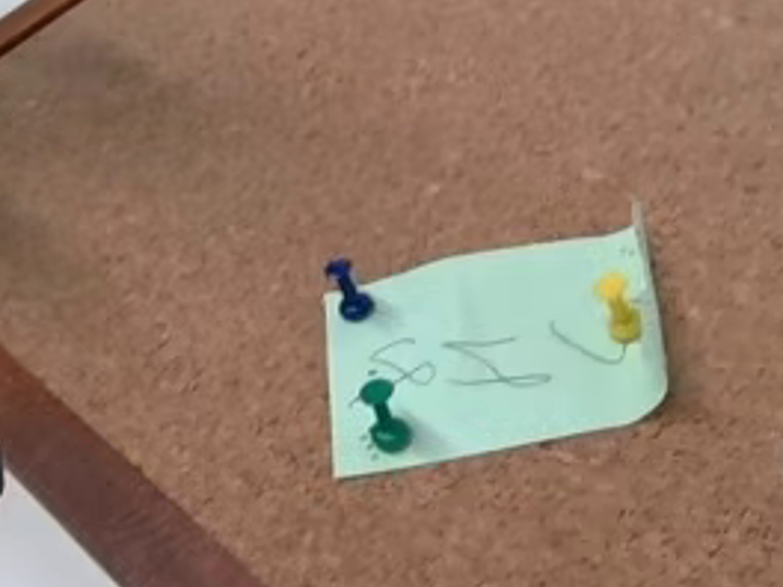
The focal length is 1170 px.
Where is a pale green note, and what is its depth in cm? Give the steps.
Location: (496, 351)
Endpoints: (329, 378), (655, 313)
Apparent size = √((655 − 329)² + (378 − 313)²) = 332 px
True size ≈ 6.6 cm
Distance = focal length × true size ÷ apparent size = 1170 × 6.6 ÷ 332 = 23.3 cm
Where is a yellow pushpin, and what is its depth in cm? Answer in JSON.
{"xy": [609, 292], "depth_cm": 22.1}
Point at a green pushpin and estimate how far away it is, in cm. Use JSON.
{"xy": [392, 434], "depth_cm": 22.5}
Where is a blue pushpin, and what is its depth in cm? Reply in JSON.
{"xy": [360, 306], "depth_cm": 25.0}
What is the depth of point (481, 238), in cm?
25.8
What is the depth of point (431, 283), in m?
0.251
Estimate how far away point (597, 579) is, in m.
0.195
